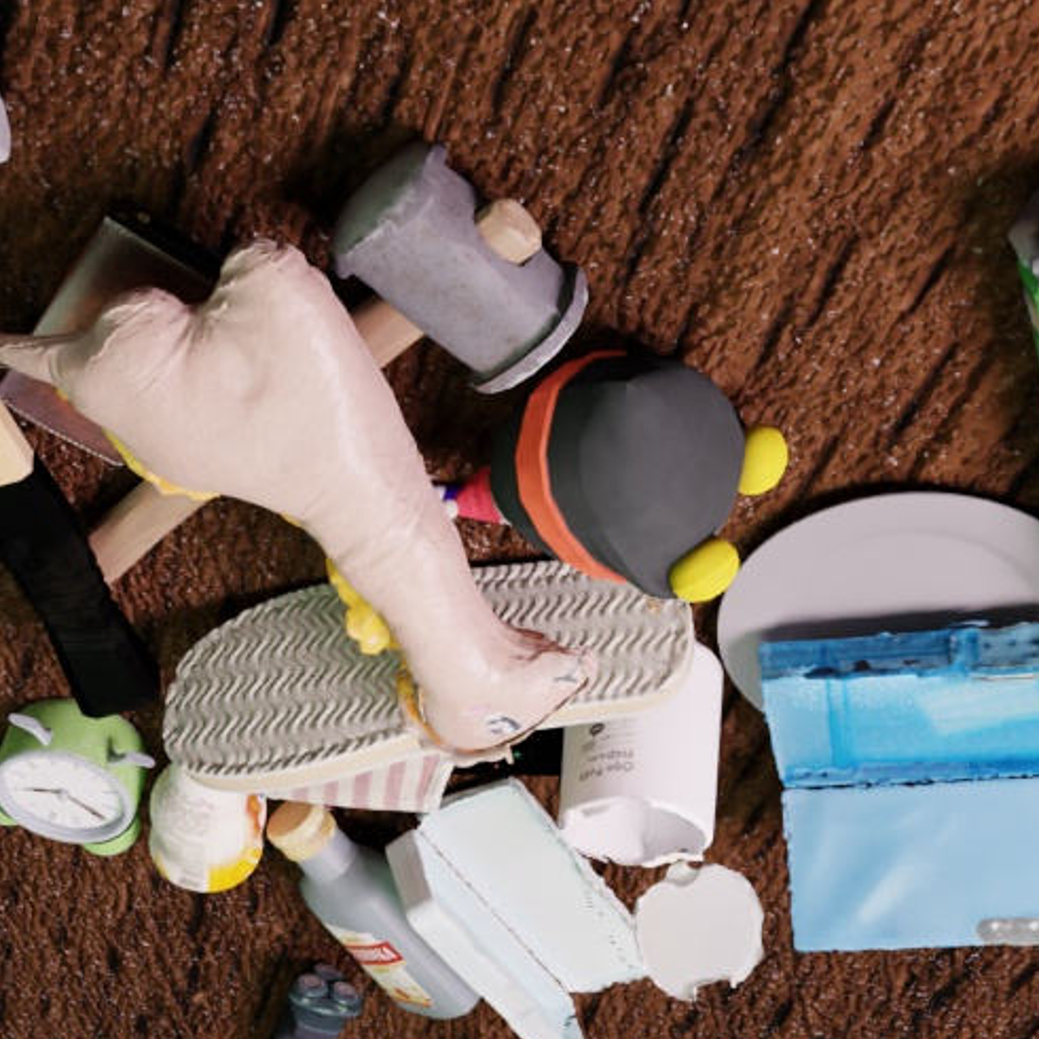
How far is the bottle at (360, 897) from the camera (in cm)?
111.0
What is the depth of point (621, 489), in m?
0.775
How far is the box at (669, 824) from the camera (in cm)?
94.0
